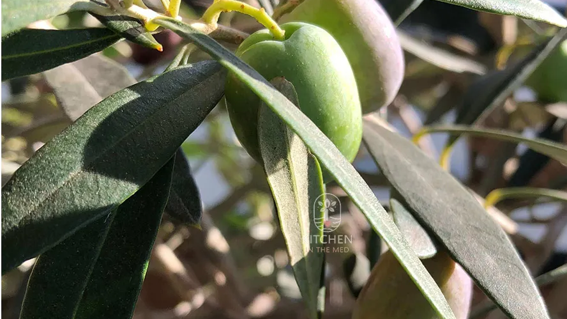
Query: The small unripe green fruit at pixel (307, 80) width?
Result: About 19 mm, judging by the image.
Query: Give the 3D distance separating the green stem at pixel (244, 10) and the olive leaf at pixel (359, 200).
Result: My estimate is 41 mm.
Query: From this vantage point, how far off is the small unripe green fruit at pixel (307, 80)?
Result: About 124 mm.
